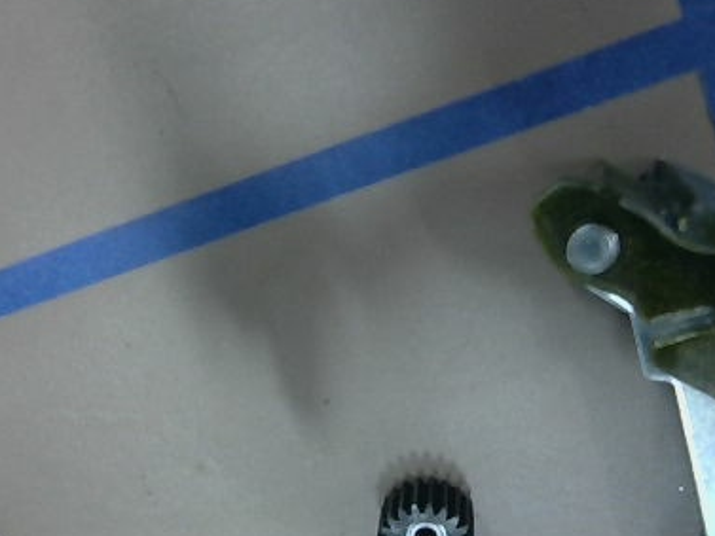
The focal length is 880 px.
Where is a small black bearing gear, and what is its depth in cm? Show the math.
Position in the image: (425, 525)
Opposite edges: (380, 530), (473, 530)
Apparent span = 473 - 380 = 93 px
Real span: about 2.1 cm
Distance = focal length * real span / apparent span = 880 * 2.1 / 93 = 19.9 cm
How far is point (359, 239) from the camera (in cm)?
18.0
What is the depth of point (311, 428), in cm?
19.6
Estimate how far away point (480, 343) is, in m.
0.186
